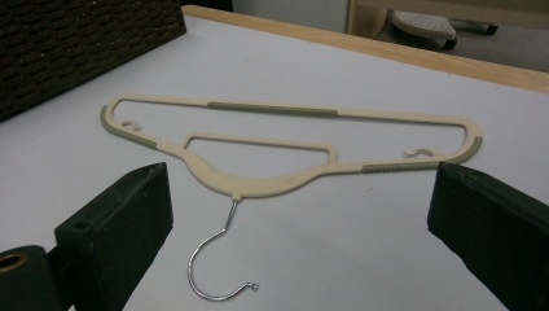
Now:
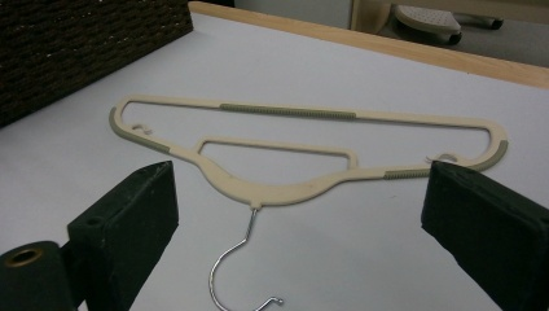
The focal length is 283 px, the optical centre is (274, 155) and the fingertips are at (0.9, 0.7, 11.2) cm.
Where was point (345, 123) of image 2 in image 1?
[327, 120]
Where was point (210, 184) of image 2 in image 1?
[194, 177]
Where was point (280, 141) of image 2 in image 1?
[263, 137]
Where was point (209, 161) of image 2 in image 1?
[194, 156]
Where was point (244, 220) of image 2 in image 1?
[224, 211]
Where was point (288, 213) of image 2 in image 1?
[267, 204]
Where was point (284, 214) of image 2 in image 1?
[263, 206]
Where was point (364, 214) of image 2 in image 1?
[341, 205]
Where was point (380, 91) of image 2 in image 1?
[363, 90]
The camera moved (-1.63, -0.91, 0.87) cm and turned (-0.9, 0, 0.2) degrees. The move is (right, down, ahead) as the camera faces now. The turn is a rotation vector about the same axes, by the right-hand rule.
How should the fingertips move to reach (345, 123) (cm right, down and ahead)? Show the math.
Match in image 1: (327, 120)
Lens distortion: small
Without the rotation = (327, 120) rotated by (0.9, 0, -0.2) degrees = (327, 115)
Shift in x = 327 − 345 = -18 px
Pixels from centre = 327 − 274 = 53 px
Depth = (focal length × move right − pixels from centre × move ahead) / shift = (283 × (-1.63) − 53 × 0.87) / (-18) = (-461.29 − 46.11) / (-18) = -507.4 / (-18) = 28.2 cm
Right of the camera = (x − centre x) × depth / focal length = (345 − 274) × 28.2 / 283 = 7.1 cm
Down from the camera = (y − centre y) × depth / focal length = (123 − 155) × 28.2 / 283 = -3.2 cm
Offset = (right, down, depth) − fingertips = (7.1, -3.2, 28.2) − (0.9, 0.7, 11.2) = (6.2, -3.9, 17.0) cm
Between the fingers? no
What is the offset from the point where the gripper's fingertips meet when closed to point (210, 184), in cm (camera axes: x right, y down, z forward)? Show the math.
Match in image 1: (194, 177)
Lens distortion: small
Without the rotation = (194, 177) rotated by (0.9, 0, -0.2) degrees = (194, 173)
Shift in x = 194 − 210 = -16 px
Pixels from centre = 194 − 274 = -80 px
Depth = (focal length × move right − pixels from centre × move ahead) / shift = (283 × (-1.63) − (-80) × 0.87) / (-16) = (-461.29 − (-69.6)) / (-16) = -391.69 / (-16) = 24.5 cm
Right of the camera = (x − centre x) × depth / focal length = (210 − 274) × 24.5 / 283 = -5.5 cm
Down from the camera = (y − centre y) × depth / focal length = (184 − 155) × 24.5 / 283 = 2.5 cm
Offset = (right, down, depth) − fingertips = (-5.5, 2.5, 24.5) − (0.9, 0.7, 11.2) = (-6.4, 1.8, 13.3) cm
Between the fingers? no
